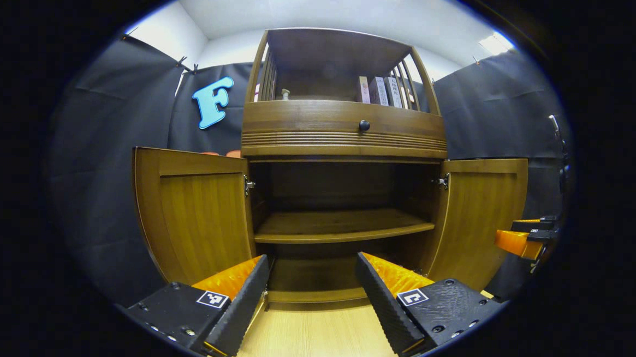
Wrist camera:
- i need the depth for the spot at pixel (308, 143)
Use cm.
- The depth is 35.3 cm.
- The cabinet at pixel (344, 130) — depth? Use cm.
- 35.8 cm or so.
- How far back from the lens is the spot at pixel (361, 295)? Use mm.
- 421 mm from the camera.
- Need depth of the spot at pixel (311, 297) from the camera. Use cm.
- Approximately 42.0 cm.
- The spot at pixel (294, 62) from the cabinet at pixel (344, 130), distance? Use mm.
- Roughly 510 mm in a straight line.
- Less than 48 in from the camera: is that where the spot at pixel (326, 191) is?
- yes
